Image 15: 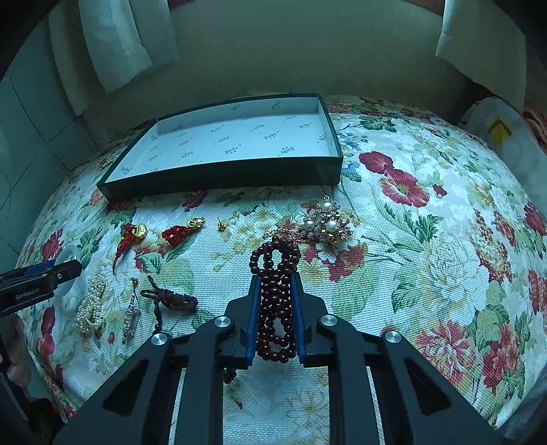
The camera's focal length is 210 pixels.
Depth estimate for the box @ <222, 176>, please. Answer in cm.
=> 20.6cm, roughly.
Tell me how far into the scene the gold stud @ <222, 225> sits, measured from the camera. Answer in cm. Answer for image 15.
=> I'd say 18.6cm.
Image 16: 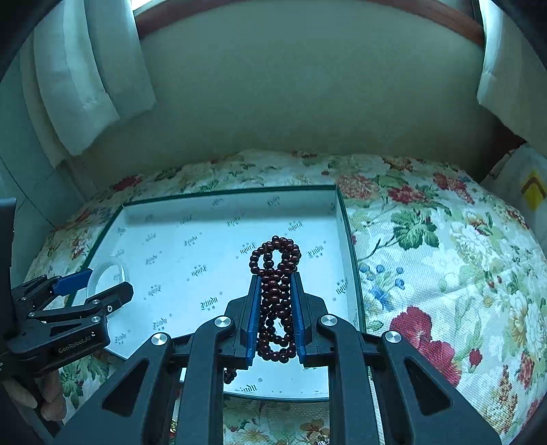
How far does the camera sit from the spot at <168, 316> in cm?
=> Roughly 17.6cm from the viewpoint.
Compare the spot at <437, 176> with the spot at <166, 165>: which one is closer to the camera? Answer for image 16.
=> The spot at <437, 176> is the nearer one.
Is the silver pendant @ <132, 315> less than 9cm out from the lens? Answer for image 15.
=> No
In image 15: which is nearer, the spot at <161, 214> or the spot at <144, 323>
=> The closer one is the spot at <144, 323>.
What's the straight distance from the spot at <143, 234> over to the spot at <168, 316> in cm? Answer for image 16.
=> I get 14.5cm.
